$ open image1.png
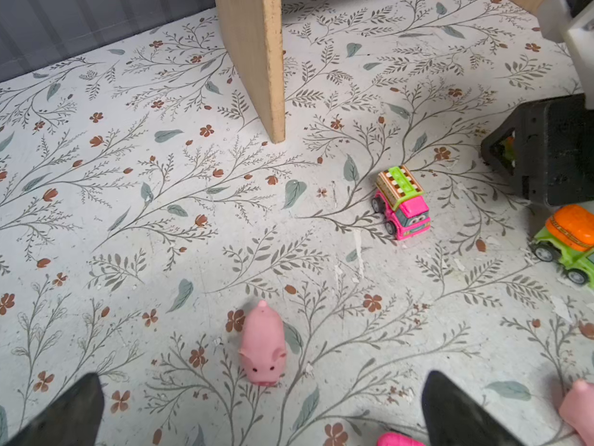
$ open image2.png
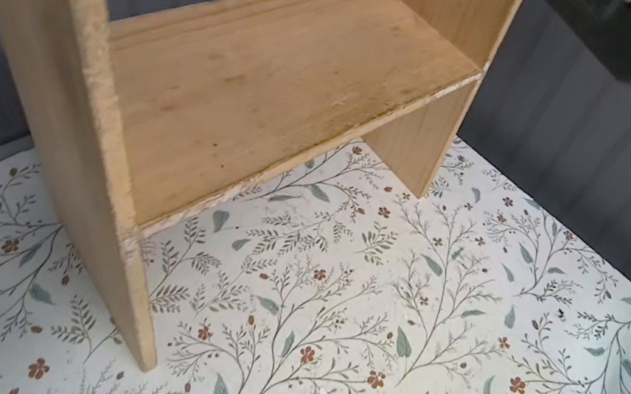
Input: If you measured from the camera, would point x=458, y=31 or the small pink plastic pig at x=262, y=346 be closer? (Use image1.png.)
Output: the small pink plastic pig at x=262, y=346
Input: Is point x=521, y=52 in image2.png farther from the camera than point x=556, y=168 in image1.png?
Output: yes
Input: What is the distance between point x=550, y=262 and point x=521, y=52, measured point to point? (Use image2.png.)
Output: 279 millimetres
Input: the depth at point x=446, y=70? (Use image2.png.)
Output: 499 millimetres
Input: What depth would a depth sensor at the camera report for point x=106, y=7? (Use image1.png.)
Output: 434 millimetres
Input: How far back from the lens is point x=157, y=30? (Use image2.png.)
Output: 453 millimetres
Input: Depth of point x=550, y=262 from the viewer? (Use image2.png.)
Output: 650 millimetres
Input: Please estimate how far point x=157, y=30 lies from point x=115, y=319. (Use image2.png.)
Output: 254 millimetres
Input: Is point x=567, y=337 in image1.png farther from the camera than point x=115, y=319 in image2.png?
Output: no
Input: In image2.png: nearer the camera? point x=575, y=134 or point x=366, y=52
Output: point x=366, y=52
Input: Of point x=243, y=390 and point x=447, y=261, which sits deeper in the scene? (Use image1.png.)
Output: point x=447, y=261
